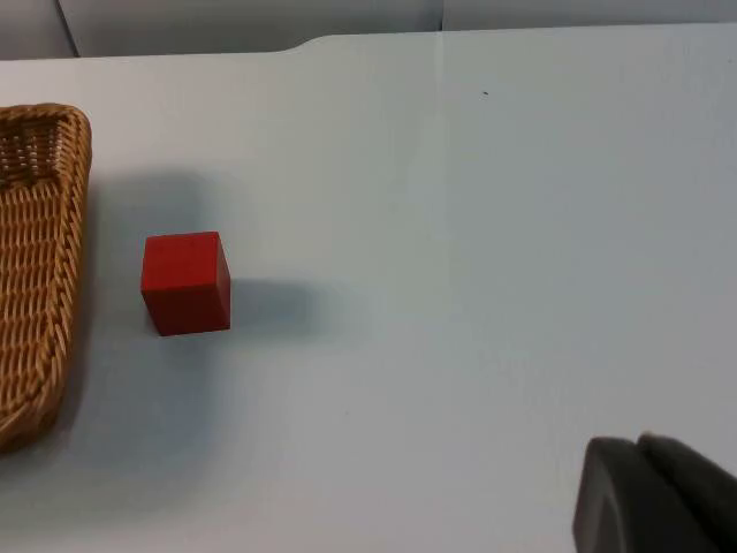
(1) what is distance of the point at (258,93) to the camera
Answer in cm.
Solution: 68.4 centimetres
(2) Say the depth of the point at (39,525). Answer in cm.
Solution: 40.3 centimetres
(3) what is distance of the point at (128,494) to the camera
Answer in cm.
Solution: 41.5 centimetres
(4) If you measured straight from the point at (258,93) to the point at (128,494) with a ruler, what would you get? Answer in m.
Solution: 0.415 metres
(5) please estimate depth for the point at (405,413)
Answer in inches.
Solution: 17.6 inches
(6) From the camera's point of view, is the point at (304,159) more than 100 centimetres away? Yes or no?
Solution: no
